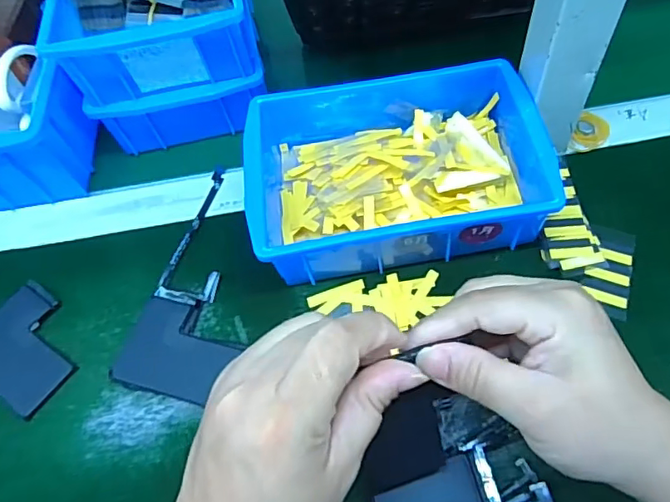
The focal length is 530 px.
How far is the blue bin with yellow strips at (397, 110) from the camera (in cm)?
39.2
